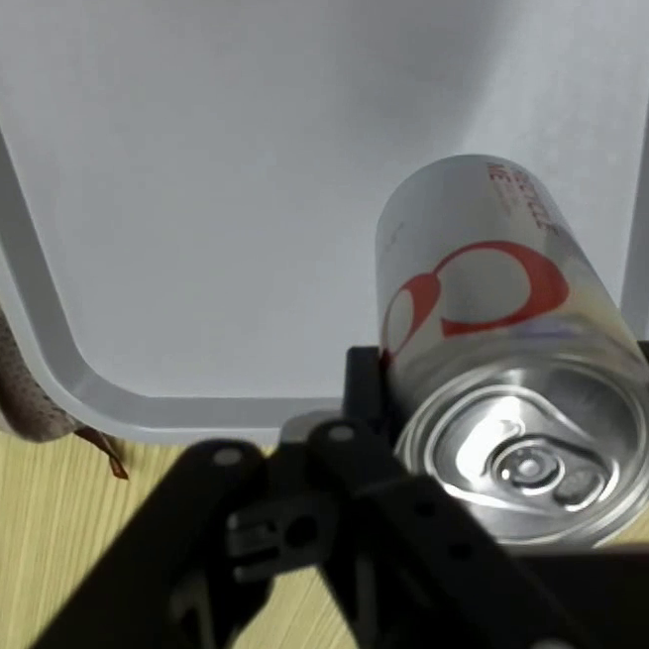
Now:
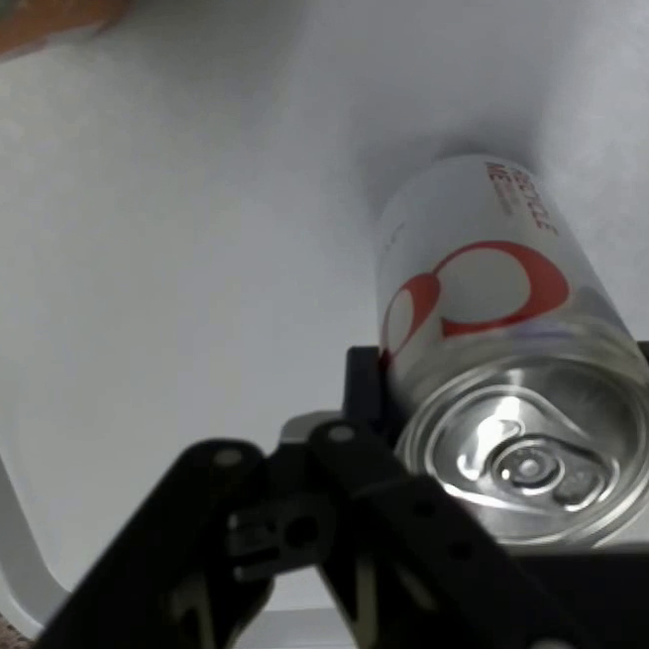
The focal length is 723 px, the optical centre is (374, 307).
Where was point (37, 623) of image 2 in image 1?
[68, 394]
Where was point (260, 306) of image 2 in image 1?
[269, 105]
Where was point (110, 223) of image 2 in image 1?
[139, 17]
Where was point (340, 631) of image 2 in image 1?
hidden
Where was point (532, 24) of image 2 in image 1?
out of view
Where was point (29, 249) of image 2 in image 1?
[67, 40]
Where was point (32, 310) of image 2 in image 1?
[68, 100]
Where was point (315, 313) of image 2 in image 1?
[318, 114]
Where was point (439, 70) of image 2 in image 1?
out of view
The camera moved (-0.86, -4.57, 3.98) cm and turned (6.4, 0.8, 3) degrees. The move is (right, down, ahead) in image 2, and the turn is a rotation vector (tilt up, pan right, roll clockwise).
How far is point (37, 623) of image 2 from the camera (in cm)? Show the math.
Match in image 1: (68, 394)
Lens distortion: small
Without the rotation = (68, 394) rotated by (-6.4, -0.8, -3) degrees = (57, 495)
Shift in y = 495 - 623 = -128 px
Pixels from centre = 495 - 307 = 188 px
Depth = (focal length · move down - pixels from centre · move ahead) / shift = (723 · (-4.57) - 188 · 3.98) / (-128) = (-3304.11 - 748.24) / (-128) = -4052.35 / (-128) = 31.7 cm
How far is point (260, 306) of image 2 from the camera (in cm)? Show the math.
Match in image 1: (269, 105)
Lens distortion: small
Without the rotation = (269, 105) rotated by (-6.4, -0.8, -3) degrees = (253, 195)
Shift in y = 195 - 306 = -111 px
Pixels from centre = 195 - 307 = -112 px
Depth = (focal length · move down - pixels from centre · move ahead) / shift = (723 · (-4.57) - (-112) · 3.98) / (-111) = (-3304.11 - (-445.76)) / (-111) = -2858.35 / (-111) = 25.8 cm
